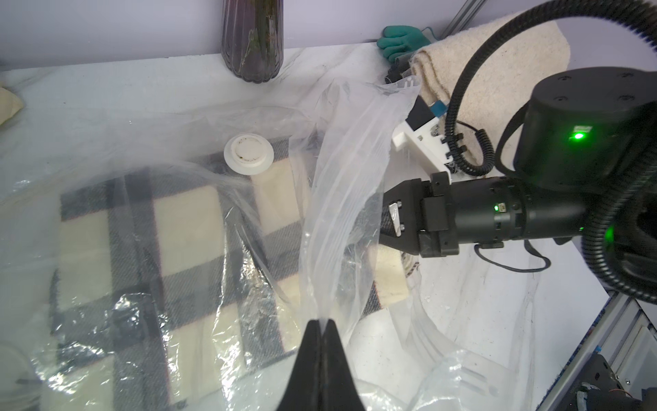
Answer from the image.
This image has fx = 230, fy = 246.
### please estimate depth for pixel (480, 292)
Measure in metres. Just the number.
0.398

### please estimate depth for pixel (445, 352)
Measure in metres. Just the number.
0.344

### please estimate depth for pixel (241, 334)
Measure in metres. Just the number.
0.273

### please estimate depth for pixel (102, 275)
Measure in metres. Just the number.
0.252

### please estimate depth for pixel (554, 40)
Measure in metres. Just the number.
0.460

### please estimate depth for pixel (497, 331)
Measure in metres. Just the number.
0.384

